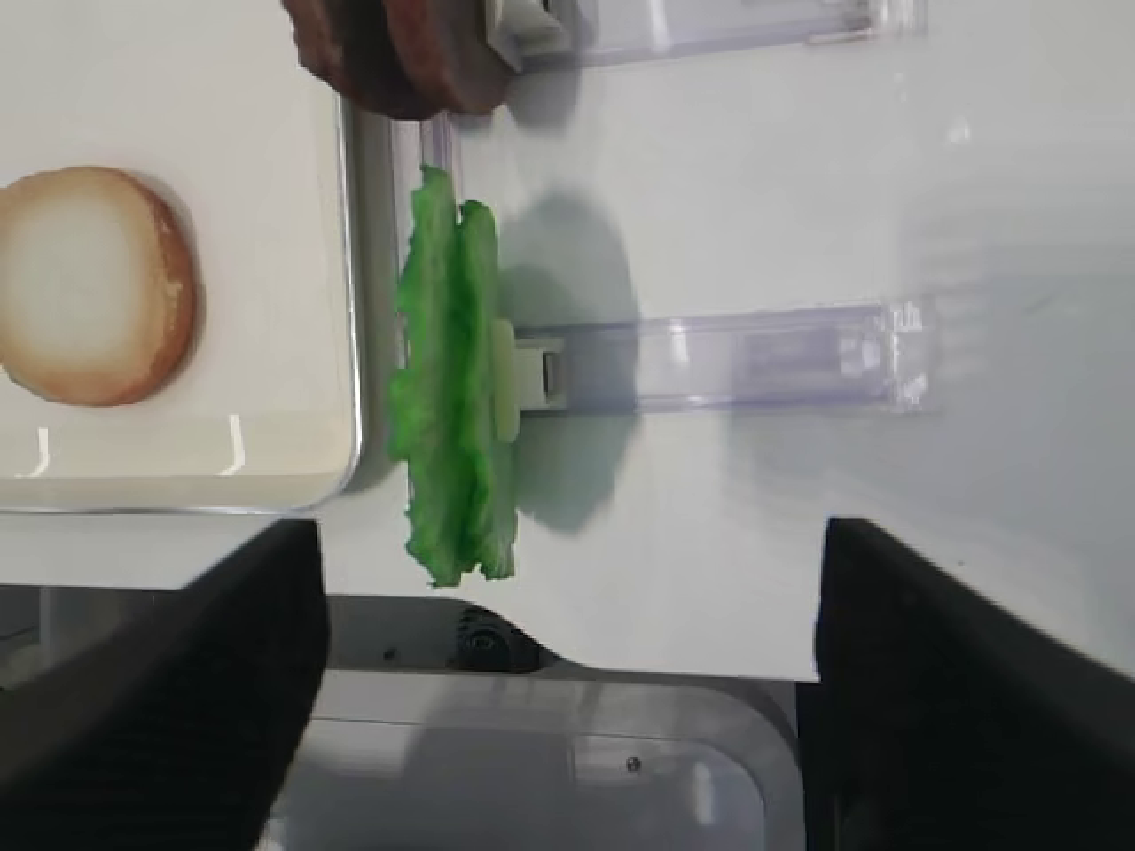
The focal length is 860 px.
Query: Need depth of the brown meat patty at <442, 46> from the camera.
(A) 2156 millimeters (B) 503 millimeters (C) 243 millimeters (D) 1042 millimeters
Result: C
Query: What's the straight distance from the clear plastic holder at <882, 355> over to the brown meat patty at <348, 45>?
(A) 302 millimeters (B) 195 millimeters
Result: B
